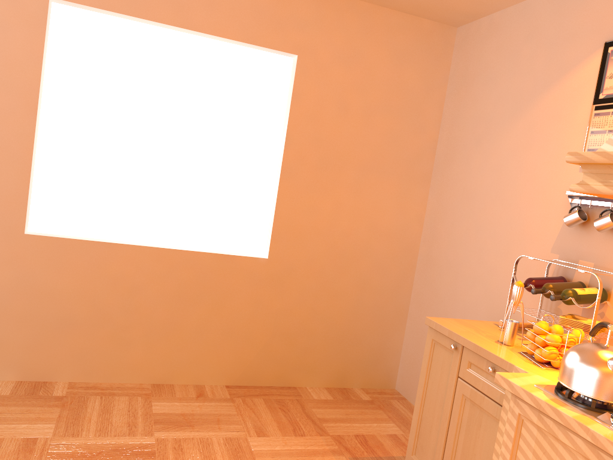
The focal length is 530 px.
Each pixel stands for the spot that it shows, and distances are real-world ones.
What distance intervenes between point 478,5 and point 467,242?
4.90 ft

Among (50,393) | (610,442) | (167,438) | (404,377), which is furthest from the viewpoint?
(404,377)

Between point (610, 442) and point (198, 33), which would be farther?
point (198, 33)

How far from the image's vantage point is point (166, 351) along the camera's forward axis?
3.47 metres

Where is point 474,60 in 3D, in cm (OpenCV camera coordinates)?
(113, -114, 356)

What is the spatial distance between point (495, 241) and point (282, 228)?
4.46 feet

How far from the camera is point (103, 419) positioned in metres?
2.90

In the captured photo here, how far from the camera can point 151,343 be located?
11.2ft

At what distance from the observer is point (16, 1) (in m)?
2.95

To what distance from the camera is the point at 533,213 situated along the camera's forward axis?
2.88 metres

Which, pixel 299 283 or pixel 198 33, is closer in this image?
pixel 198 33

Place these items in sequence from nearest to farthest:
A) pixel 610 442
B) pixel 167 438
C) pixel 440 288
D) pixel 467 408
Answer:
1. pixel 610 442
2. pixel 467 408
3. pixel 167 438
4. pixel 440 288

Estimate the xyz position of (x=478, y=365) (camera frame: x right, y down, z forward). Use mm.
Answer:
(729, 572, 2249)

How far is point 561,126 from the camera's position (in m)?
2.76

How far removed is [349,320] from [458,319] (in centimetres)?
127

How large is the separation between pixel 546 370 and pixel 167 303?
7.53 ft

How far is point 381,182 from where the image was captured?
378 centimetres

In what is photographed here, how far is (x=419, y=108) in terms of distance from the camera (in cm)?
380

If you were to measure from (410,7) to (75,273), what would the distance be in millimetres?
2755

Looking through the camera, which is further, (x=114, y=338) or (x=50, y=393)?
(x=114, y=338)

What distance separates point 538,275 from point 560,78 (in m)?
1.05

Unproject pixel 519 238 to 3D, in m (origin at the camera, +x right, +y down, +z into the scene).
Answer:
(1.19, 0.05, 2.96)

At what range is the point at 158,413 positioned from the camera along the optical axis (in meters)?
3.07
